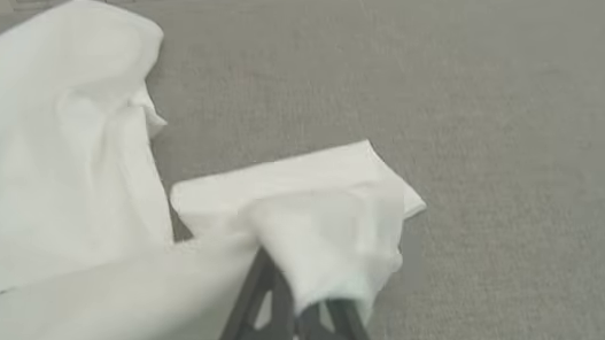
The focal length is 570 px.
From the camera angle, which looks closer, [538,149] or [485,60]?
[538,149]

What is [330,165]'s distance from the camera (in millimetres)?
315

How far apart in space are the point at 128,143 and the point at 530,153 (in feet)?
0.749

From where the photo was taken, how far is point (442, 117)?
0.351 meters

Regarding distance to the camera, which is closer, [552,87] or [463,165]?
[463,165]

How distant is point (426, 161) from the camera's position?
12.85 inches

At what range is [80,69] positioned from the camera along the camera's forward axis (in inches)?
14.07

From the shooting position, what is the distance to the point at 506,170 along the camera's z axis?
1.064ft

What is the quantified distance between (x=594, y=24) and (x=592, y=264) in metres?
0.216

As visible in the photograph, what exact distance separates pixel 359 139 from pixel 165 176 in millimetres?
114

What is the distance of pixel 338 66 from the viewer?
38.4 centimetres

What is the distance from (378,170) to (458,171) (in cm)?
4.7

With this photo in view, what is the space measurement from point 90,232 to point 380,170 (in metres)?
0.155

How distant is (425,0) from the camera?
1.450 feet

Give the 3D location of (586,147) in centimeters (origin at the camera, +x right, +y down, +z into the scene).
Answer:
(16.5, -1.2, 33.9)

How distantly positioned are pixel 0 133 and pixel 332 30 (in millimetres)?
231

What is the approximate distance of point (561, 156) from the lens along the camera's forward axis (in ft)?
1.093

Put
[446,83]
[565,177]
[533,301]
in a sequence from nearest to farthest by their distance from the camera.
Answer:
[533,301] → [565,177] → [446,83]

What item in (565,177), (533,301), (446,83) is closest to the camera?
(533,301)

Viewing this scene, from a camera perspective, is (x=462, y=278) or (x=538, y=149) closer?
(x=462, y=278)

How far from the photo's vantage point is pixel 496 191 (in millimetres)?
315

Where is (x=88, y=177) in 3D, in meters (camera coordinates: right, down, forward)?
(-0.110, 0.004, 0.288)

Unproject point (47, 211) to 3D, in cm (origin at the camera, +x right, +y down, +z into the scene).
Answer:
(-12.7, 2.1, 27.5)
